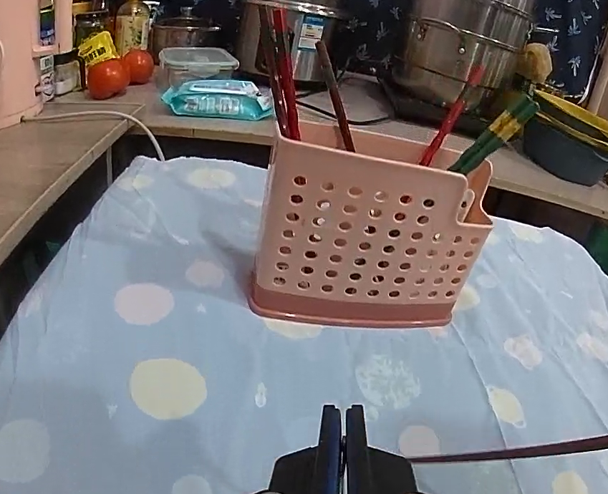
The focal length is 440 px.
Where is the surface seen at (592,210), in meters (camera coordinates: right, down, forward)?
(0.543, -0.086, 0.708)

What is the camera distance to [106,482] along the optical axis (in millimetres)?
209

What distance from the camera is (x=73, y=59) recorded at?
0.74m

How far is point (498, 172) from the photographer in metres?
0.71

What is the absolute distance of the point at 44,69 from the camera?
0.64m

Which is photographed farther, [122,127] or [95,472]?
[122,127]

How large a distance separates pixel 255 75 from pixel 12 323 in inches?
29.16

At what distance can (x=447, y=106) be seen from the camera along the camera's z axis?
848mm

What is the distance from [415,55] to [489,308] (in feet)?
2.04

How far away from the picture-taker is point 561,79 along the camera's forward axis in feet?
3.32

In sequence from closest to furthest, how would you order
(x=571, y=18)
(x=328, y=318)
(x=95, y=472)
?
1. (x=95, y=472)
2. (x=328, y=318)
3. (x=571, y=18)

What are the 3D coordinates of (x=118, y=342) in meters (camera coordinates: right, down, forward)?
(-0.137, 0.066, 0.296)

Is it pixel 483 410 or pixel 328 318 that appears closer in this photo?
pixel 483 410

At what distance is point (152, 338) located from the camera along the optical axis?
0.30 metres

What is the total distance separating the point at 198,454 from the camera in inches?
9.38

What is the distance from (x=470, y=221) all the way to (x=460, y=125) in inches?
21.98

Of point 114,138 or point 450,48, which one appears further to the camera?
point 450,48

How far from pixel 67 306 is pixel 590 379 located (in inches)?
18.58

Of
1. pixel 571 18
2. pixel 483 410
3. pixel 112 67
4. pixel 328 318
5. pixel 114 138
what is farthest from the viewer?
pixel 571 18

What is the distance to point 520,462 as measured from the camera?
26.0 cm

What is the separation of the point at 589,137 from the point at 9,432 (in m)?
0.96

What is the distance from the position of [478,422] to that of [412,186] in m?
0.18

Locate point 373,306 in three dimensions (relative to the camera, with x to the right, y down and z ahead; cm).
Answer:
(5.7, 4.9, 35.4)
